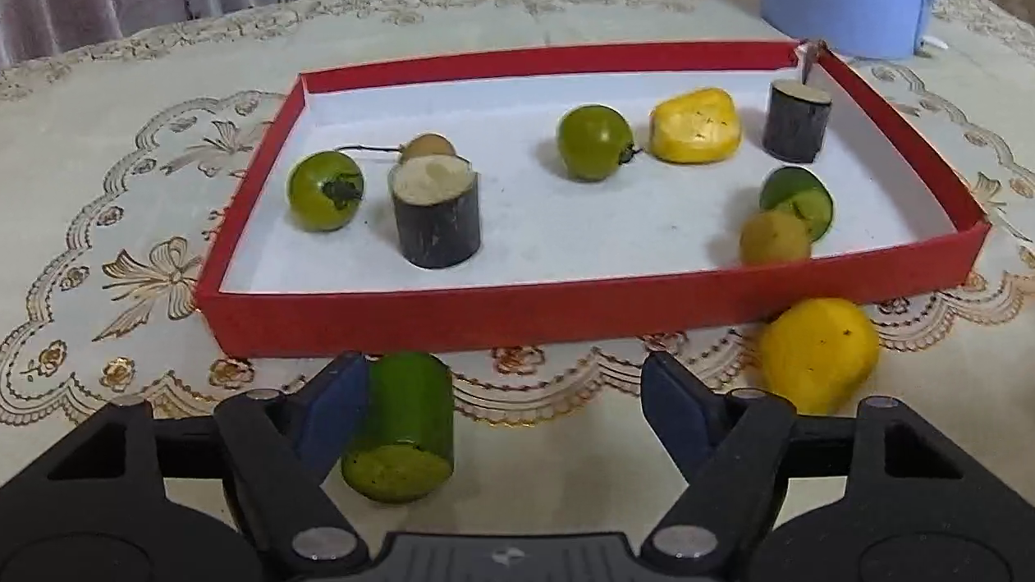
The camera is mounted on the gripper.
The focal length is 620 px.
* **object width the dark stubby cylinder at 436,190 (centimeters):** 3.2
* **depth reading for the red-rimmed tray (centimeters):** 24.8
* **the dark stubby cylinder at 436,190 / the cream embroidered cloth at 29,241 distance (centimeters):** 24.9
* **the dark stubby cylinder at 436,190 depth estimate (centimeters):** 22.9
